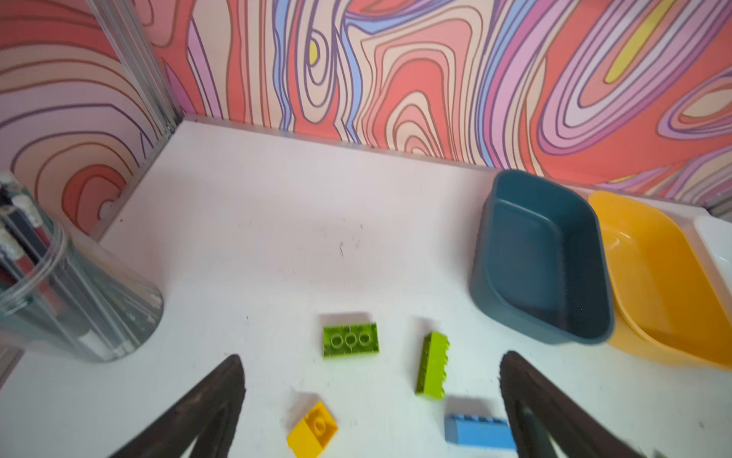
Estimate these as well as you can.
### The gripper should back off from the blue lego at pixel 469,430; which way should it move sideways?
left

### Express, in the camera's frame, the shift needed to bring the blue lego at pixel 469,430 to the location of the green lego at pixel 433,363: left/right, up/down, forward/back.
3.0cm left, 5.0cm up and 2.6cm forward

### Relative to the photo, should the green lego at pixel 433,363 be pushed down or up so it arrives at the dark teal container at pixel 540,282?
up

